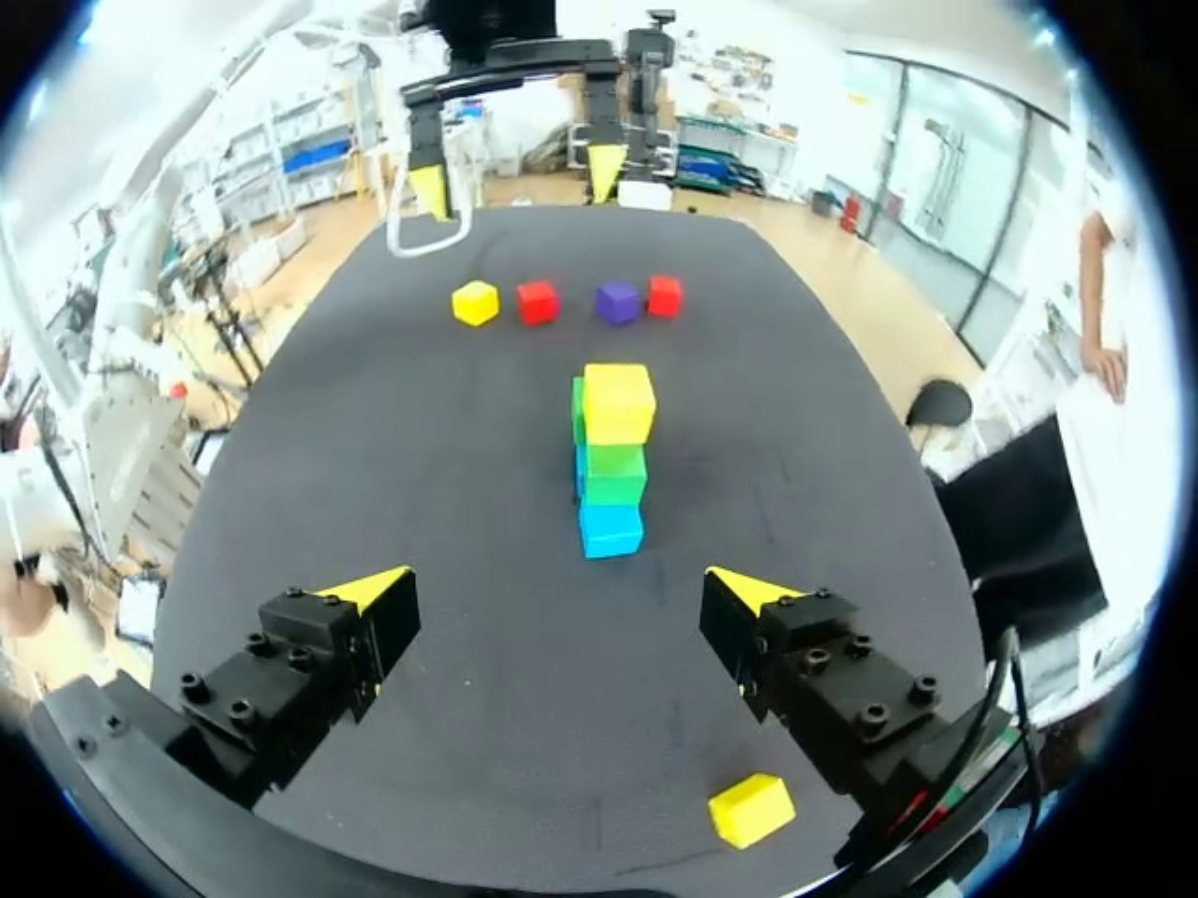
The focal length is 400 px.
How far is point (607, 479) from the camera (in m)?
0.20
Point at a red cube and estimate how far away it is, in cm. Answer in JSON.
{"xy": [538, 298], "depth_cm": 35.6}
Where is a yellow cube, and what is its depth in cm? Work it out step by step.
Location: (618, 391)
Edges: (619, 365), (619, 444)
Span in the image = 444 - 365 = 79 px
Real span: about 4.1 cm
Depth = focal length * real span / span in the image = 400 * 4.1 / 79 = 20.8 cm
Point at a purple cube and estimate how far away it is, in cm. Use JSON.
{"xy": [618, 300], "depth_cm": 35.5}
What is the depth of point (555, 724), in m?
0.17
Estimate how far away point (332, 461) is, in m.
0.27
